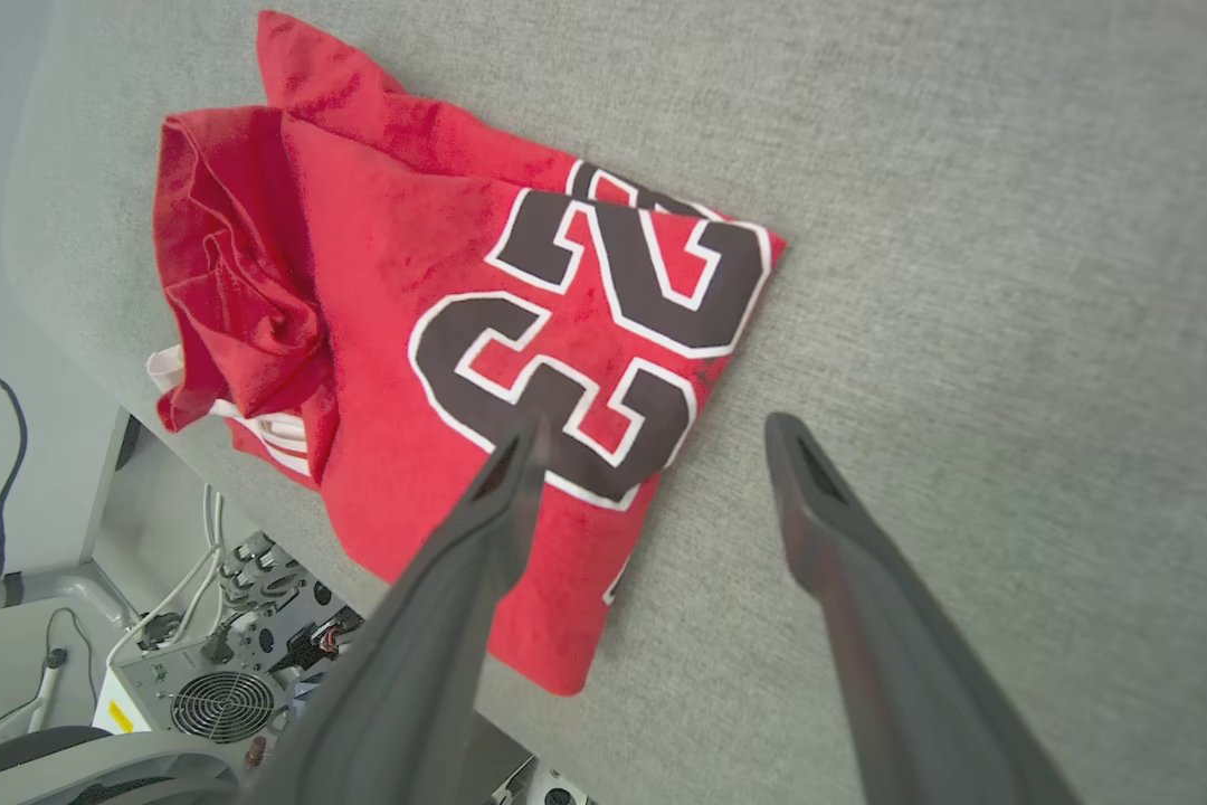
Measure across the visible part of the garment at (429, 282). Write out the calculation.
Real size: about 14.5 cm
Edge pixels: (326, 506), (500, 131)
Apparent size = sqrt((500 - 326)^2 + (506 - 131)^2) = 413 px
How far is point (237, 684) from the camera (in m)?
0.652
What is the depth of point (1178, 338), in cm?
11.9
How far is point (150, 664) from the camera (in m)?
0.624
